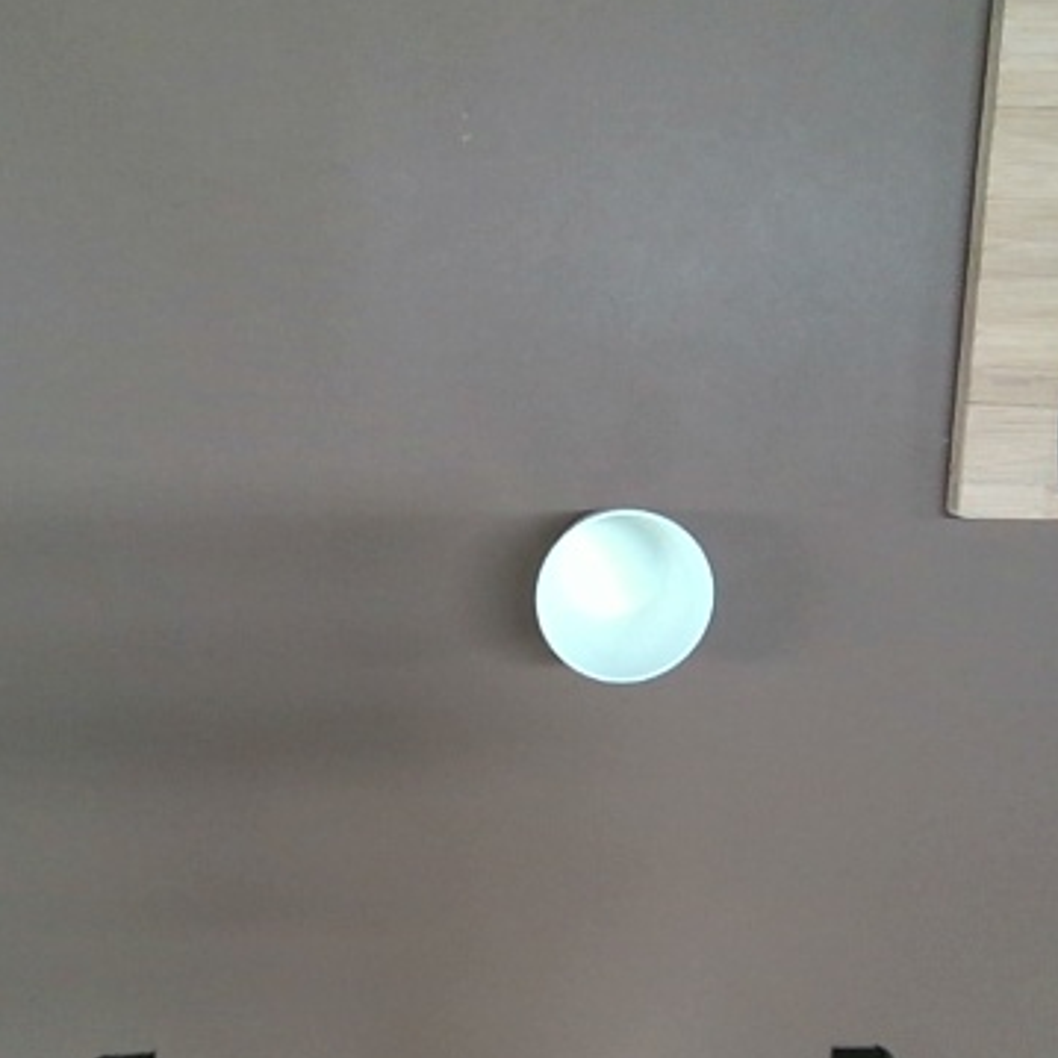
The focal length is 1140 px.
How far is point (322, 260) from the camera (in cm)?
53.2
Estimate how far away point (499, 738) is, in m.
0.592
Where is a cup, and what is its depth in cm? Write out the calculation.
Pixel: (626, 582)
Opposite edges: (537, 596), (714, 596)
Size in the image = 714 − 537 = 177 px
Actual size ≈ 8.3 cm
Distance from the camera = focal length × actual size ÷ size in the image = 1140 × 8.3 ÷ 177 = 53.5 cm
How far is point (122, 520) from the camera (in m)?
0.558
